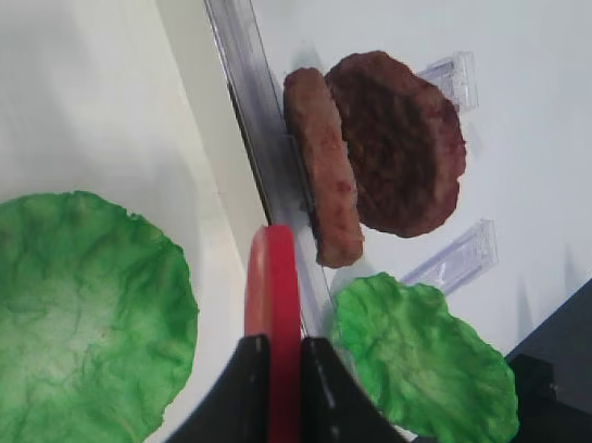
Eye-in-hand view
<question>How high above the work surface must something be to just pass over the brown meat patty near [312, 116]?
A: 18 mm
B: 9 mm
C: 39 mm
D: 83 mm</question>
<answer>D</answer>
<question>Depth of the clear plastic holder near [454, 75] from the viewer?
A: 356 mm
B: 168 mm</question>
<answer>A</answer>
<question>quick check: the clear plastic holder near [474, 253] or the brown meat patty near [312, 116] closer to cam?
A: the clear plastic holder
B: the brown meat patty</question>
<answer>B</answer>
